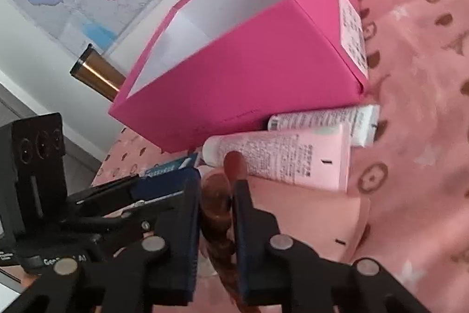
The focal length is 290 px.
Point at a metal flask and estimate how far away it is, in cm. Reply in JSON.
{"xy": [97, 73], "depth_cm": 59.2}
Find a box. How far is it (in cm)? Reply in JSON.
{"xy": [255, 57], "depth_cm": 19.7}
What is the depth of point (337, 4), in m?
0.197
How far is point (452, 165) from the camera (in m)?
0.115
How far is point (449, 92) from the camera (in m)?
0.132
